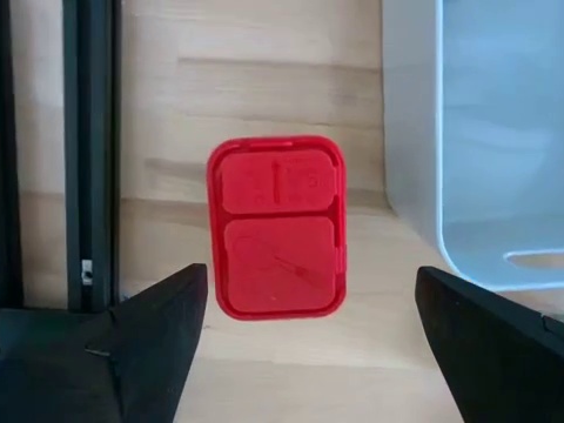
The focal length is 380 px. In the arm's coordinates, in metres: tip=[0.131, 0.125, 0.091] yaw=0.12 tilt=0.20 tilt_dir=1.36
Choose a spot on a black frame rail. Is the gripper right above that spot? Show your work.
Black frame rail: at (100, 66)
Going straight down, the gripper lands at: (298, 256)
Error right in the picture ≈ -0.087 m
Error up in the picture ≈ 0.078 m
Picture right, in the arm's axes = (cos(yaw), sin(yaw)) = (cos(0.12), sin(0.12)) = (0.993, 0.120)
Picture up, in the arm's axes = (-sin(yaw), cos(yaw)) = (-0.120, 0.993)
Move = error right × picture right + error up × picture up = -0.087 × (0.993, 0.120) + 0.078 × (-0.120, 0.993) = (-0.096, 0.067) m
Goal = tip + move = (0.131, 0.125) + (-0.096, 0.067) = (0.035, 0.192) m
Distance to move = √((-0.096)² + 0.067²) = 0.117 m
Lined up (within 0.02 m)? 0.117 ≥ 0.02, so no
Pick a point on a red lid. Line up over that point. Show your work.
Red lid: at (275, 176)
Going straight down, the gripper lands at: (298, 256)
Error right in the picture ≈ -0.008 m
Error up in the picture ≈ 0.028 m
Picture right, in the arm's axes = (cos(yaw), sin(yaw)) = (cos(0.12), sin(0.12)) = (0.993, 0.120)
Picture up, in the arm's axes = (-sin(yaw), cos(yaw)) = (-0.120, 0.993)
Move = error right × picture right + error up × picture up = -0.008 × (0.993, 0.120) + 0.028 × (-0.120, 0.993) = (-0.011, 0.027) m
Goal = tip + move = (0.131, 0.125) + (-0.011, 0.027) = (0.120, 0.152) m
Distance to move = √((-0.011)² + 0.027²) = 0.029 m
Lined up to begin with (within 0.02 m)? 0.029 ≥ 0.02, so no
